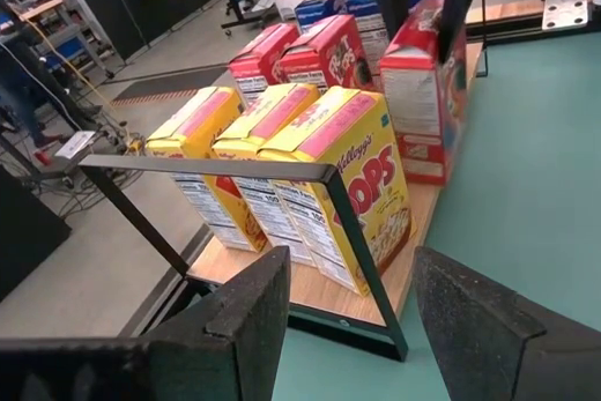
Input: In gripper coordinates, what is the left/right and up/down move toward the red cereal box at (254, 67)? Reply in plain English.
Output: The sideways and vertical offset from the gripper's axis to the red cereal box at (254, 67) is 0.069 metres to the left and 0.050 metres up.
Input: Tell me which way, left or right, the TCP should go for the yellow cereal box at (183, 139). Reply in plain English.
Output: Left, that's it.
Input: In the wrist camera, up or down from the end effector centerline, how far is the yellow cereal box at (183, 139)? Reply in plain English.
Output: Looks like 0.005 metres up.
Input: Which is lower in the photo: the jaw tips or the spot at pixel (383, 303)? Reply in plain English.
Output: In the photo, the spot at pixel (383, 303) appears lower than the jaw tips.
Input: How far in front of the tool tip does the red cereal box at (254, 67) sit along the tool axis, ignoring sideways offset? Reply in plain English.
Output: About 0.259 metres along the axis.
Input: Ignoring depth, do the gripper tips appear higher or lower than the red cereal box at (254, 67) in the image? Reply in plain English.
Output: In the image, the gripper tips appear lower than the red cereal box at (254, 67).
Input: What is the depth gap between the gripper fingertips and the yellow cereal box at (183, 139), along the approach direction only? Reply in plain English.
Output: Approximately 0.157 metres.
